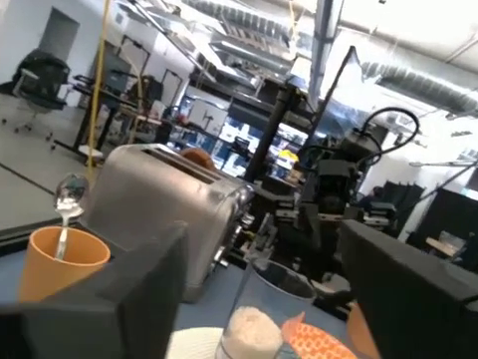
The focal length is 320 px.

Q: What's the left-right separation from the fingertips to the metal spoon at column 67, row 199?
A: 198 mm to the left
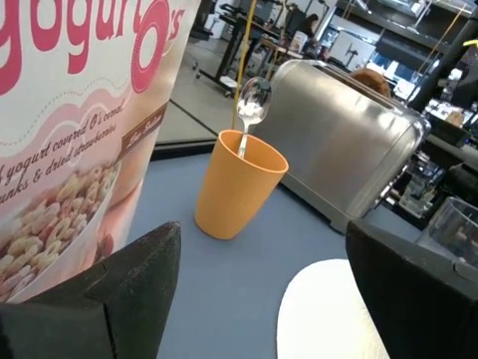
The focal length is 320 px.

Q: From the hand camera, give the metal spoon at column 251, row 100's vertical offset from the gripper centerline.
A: 19 mm up
